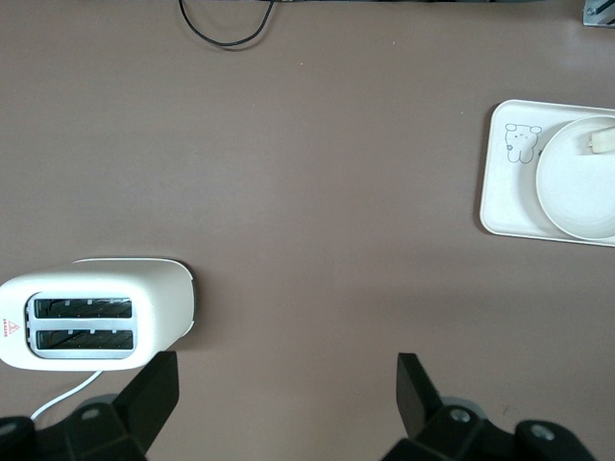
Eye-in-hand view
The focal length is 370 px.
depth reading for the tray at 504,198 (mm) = 618
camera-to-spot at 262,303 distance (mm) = 638
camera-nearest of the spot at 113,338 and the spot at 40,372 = spot at 113,338
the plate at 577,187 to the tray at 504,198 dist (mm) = 121
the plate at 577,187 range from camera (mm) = 614
